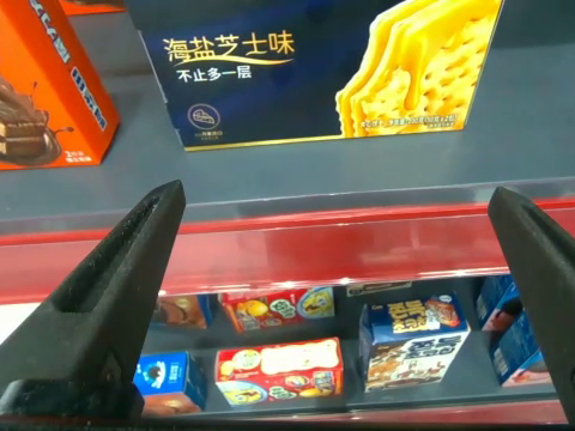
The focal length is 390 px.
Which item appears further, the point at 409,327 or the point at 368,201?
the point at 409,327

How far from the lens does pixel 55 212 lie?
0.252m

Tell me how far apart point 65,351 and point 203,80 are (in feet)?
0.678

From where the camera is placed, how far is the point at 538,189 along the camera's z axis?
0.244m

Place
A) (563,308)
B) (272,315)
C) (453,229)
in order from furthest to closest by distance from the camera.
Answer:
(272,315) > (453,229) > (563,308)

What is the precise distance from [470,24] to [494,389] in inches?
19.95

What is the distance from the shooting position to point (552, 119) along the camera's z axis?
28.0cm

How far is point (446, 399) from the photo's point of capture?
0.529 m

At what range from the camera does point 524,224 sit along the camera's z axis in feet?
0.333

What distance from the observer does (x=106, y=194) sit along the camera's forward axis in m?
0.261

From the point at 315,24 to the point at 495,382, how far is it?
544 millimetres

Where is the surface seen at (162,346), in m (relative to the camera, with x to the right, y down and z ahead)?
(-0.198, 0.209, 0.627)

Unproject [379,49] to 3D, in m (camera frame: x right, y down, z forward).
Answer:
(0.054, -0.098, 0.231)

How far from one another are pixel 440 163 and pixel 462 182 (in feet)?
0.068

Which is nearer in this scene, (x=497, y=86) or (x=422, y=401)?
(x=497, y=86)

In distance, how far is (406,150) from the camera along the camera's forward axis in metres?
0.268

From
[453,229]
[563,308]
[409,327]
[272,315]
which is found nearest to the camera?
[563,308]

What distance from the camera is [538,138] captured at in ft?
0.884

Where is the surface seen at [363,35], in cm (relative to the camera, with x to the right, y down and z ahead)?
(4.4, -10.3, 22.4)

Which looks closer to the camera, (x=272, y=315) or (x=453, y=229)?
(x=453, y=229)

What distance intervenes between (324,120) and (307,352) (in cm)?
34.7

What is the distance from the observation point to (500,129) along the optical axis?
0.277m

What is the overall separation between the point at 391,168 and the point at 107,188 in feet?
0.618
